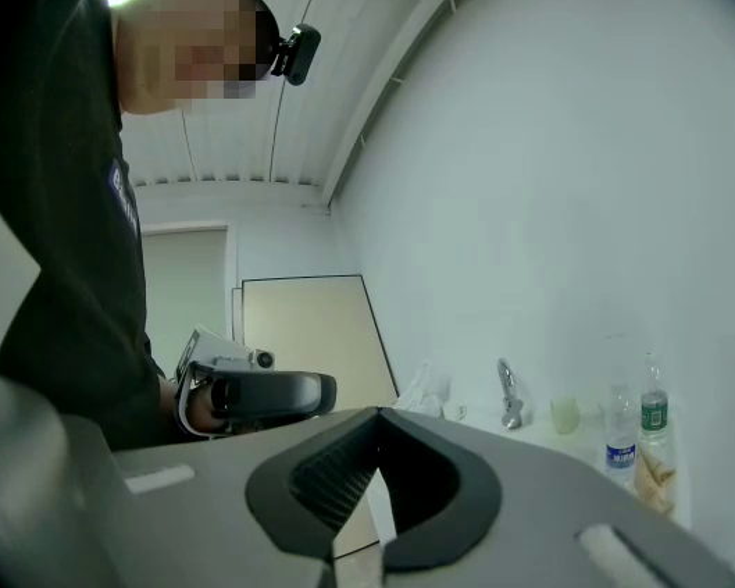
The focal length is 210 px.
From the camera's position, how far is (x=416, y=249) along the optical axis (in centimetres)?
108.2

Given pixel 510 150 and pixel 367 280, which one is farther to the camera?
pixel 367 280

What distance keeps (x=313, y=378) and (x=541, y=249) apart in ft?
2.399

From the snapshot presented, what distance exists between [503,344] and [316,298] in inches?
46.39

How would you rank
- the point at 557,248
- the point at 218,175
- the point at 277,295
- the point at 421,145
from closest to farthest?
the point at 557,248, the point at 421,145, the point at 277,295, the point at 218,175

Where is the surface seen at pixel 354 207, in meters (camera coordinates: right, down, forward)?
(-0.112, -0.730, 1.728)

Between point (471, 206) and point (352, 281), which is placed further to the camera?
point (352, 281)

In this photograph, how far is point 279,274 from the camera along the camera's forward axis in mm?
1673

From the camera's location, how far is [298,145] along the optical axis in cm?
157.9

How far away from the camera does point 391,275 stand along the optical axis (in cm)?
130.0

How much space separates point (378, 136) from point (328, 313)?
4.386 ft

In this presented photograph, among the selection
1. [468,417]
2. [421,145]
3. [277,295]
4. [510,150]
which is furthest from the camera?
[277,295]

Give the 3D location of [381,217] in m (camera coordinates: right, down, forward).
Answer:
(0.088, -0.515, 1.375)

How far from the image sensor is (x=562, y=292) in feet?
1.555

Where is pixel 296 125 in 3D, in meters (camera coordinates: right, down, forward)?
(-0.576, -1.323, 1.398)

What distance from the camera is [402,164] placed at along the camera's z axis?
45.27 inches

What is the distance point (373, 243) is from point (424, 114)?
0.871 m

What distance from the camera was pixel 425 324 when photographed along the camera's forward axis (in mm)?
1030

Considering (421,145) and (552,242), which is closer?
(552,242)

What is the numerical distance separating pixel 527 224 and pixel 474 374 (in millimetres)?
608

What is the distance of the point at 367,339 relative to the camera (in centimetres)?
141.8

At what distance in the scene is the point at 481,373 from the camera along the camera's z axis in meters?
0.731

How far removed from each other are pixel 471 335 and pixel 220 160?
7.473 feet
